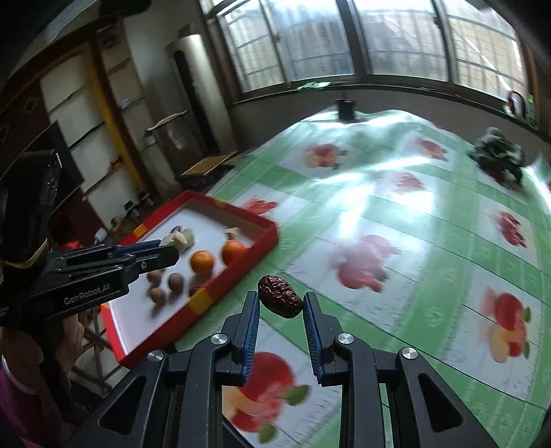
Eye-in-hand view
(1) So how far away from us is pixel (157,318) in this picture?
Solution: 22.7 centimetres
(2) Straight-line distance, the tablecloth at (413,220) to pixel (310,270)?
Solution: 16.9 centimetres
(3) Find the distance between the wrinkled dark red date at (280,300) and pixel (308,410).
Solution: 11.2 centimetres
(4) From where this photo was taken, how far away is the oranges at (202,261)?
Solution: 24.9 centimetres
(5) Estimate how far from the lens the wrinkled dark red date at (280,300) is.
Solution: 11.2 centimetres
